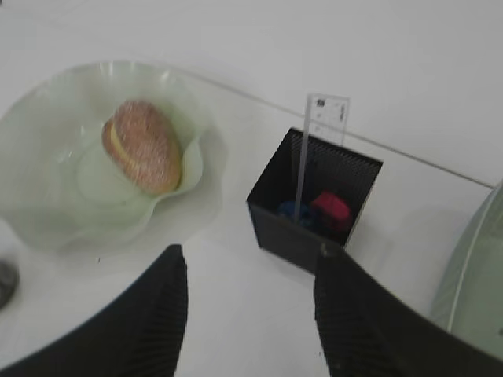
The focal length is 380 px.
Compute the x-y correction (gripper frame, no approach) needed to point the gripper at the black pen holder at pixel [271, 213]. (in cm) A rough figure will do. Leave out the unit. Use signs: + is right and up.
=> [2, -6]
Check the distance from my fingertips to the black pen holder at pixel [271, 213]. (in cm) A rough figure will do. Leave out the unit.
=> 14
